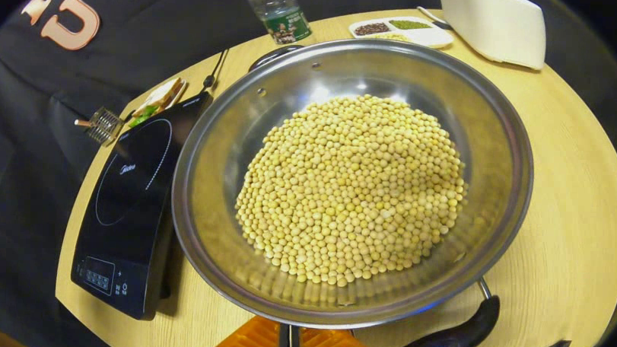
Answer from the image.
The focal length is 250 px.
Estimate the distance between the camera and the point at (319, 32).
45.8 centimetres.

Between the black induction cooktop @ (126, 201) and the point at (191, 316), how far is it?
18.2 centimetres.

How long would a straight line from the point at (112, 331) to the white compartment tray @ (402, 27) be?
72.8 centimetres.

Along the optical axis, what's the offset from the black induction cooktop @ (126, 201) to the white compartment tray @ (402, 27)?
9.5 centimetres.

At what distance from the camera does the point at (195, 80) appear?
52.4 centimetres.

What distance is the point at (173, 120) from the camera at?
31.2 centimetres.

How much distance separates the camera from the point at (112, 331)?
18.9 centimetres.

